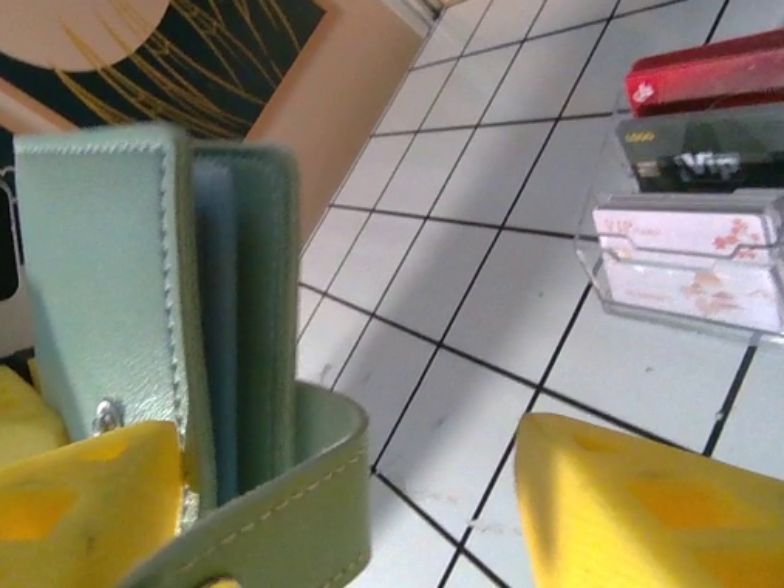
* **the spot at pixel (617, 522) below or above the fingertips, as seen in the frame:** below
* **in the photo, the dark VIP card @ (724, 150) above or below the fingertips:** above
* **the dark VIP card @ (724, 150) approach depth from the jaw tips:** 20 cm
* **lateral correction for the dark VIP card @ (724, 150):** right
